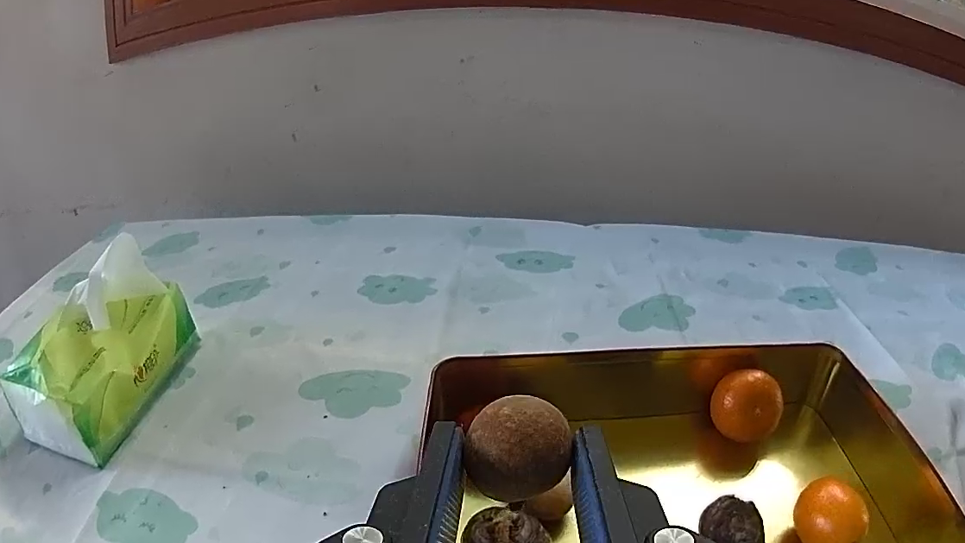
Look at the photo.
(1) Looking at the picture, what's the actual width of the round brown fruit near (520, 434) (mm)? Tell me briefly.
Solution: The round brown fruit near (520, 434): about 23 mm.
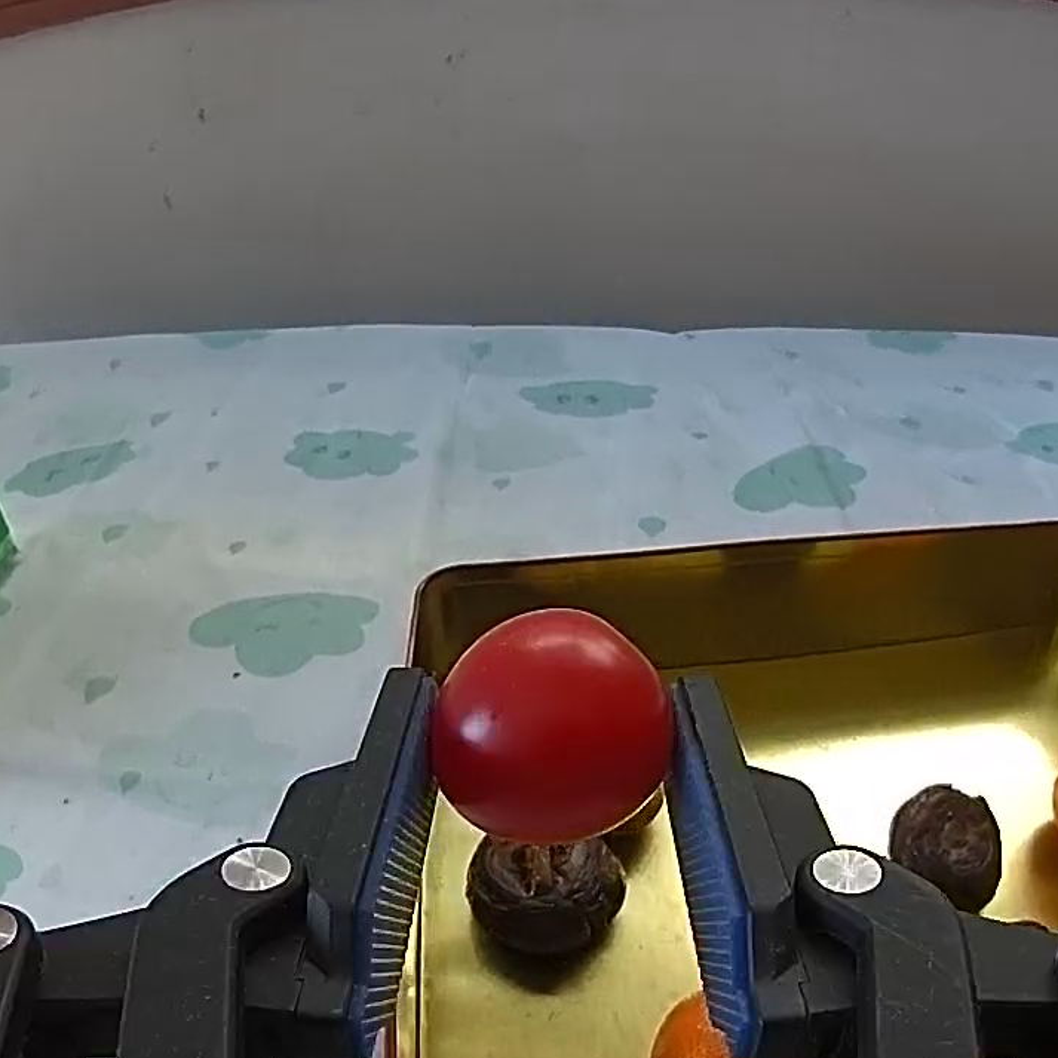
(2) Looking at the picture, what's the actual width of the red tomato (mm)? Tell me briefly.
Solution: The red tomato: about 30 mm.
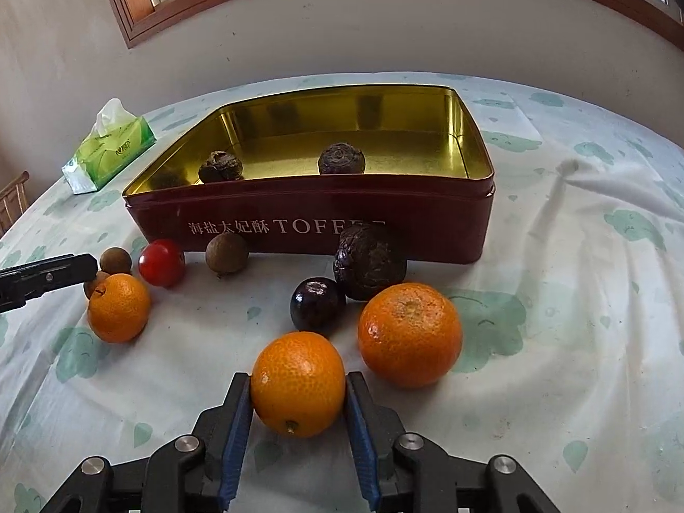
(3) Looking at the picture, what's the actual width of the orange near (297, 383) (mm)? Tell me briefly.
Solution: The orange near (297, 383): about 33 mm.
